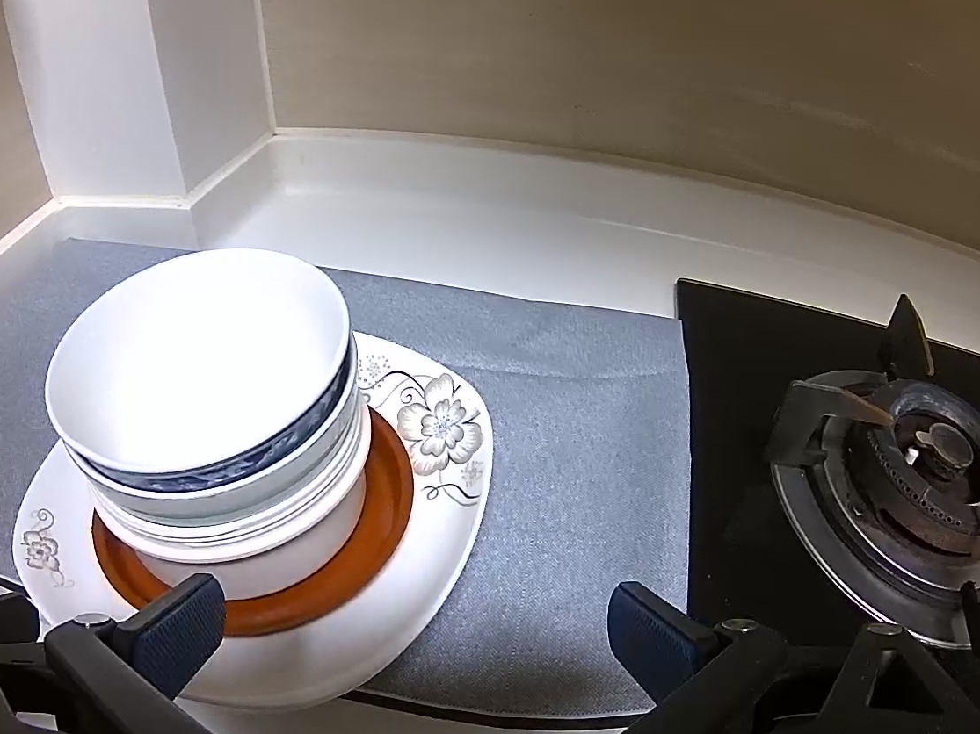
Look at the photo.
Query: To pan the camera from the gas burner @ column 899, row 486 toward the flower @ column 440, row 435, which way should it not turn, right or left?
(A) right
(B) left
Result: A
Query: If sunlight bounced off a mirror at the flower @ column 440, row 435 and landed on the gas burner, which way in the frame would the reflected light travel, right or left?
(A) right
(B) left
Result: A
